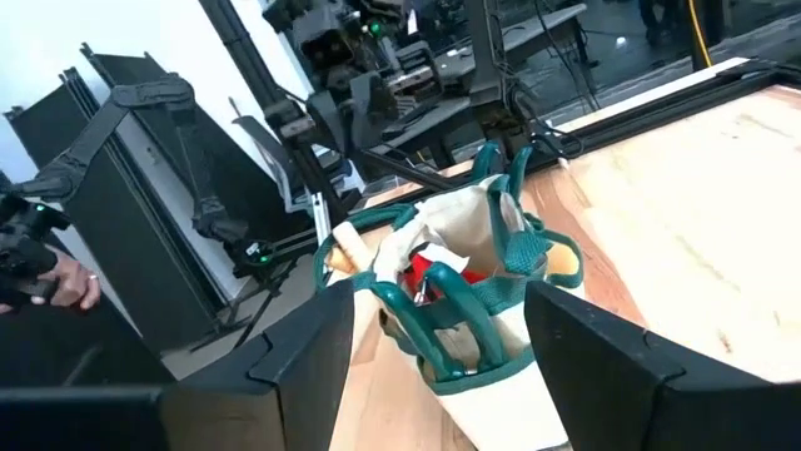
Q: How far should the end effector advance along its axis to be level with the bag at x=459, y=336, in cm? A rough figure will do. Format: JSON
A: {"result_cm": 10}
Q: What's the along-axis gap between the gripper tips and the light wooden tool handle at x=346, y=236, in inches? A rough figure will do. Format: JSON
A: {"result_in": 8}
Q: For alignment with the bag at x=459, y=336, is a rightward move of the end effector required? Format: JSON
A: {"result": true}
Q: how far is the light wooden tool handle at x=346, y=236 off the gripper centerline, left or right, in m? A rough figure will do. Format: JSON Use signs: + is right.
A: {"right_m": -0.06}
